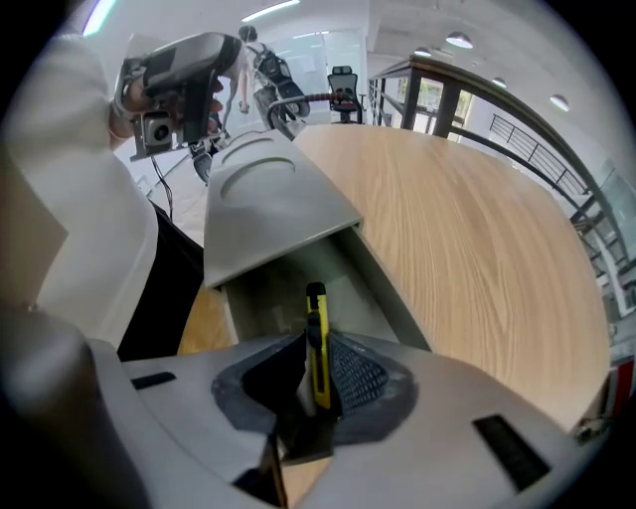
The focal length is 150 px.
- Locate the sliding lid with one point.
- (266, 193)
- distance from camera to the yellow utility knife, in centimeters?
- 10.6 cm
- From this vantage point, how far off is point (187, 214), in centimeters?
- 152.7 cm
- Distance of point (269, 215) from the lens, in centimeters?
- 11.9 cm
